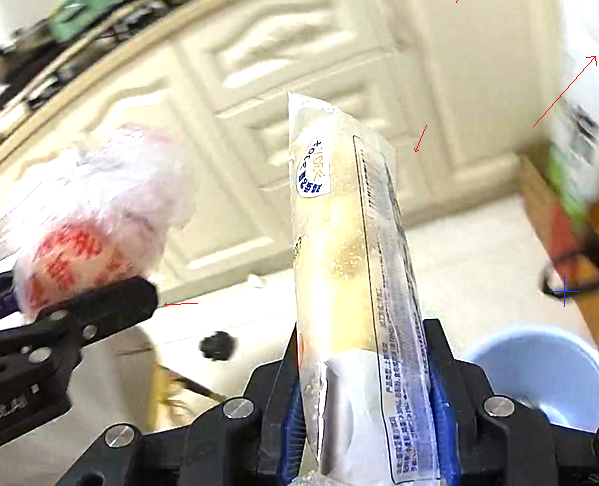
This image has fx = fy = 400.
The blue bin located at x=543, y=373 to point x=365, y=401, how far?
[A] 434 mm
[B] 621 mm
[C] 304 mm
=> [B]
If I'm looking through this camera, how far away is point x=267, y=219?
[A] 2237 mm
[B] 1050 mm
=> [B]
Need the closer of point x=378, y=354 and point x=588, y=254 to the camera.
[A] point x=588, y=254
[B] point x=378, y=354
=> [B]
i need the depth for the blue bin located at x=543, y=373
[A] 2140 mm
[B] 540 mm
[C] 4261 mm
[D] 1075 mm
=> [B]
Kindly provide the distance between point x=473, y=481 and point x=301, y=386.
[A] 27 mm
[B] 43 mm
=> [B]
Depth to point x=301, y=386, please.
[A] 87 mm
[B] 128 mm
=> [A]
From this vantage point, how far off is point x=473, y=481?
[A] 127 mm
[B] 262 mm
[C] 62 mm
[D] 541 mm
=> [C]
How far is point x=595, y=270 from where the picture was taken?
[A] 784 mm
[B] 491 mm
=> [B]
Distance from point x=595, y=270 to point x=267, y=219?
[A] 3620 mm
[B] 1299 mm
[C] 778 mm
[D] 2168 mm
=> [C]
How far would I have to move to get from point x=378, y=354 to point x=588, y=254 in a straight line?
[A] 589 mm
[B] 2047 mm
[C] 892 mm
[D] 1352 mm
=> [A]
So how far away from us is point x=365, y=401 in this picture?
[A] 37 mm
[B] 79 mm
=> [B]
